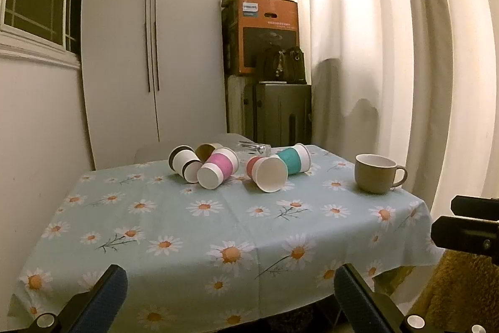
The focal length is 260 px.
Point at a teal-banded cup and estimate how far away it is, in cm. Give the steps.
Position in the image: (297, 155)
Endpoints: (290, 147), (302, 171)
Span in the image = √((302 - 290)² + (171 - 147)²) = 27 px
Real span ≈ 6.5 cm
Depth = focal length × real span / span in the image = 260 × 6.5 / 27 = 62.6 cm
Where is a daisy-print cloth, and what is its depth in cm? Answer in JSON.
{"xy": [234, 254], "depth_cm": 36.2}
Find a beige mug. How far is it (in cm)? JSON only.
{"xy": [374, 170], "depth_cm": 48.3}
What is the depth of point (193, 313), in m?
0.372
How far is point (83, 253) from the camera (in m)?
0.355
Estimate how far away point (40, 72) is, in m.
0.852
